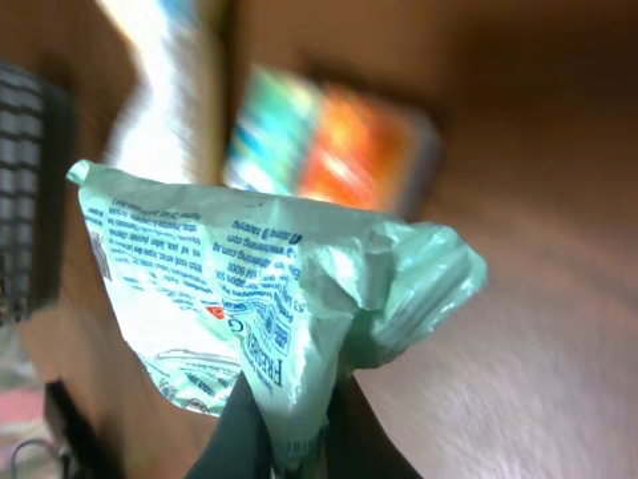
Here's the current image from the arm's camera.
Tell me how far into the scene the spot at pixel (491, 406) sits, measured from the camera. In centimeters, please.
19.4 cm
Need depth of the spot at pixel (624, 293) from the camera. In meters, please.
0.161 m
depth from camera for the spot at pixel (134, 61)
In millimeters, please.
405 mm
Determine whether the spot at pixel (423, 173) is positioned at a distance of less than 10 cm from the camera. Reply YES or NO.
NO
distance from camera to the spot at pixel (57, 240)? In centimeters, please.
56.2 cm
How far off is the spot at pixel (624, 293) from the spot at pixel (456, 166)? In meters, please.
0.079 m
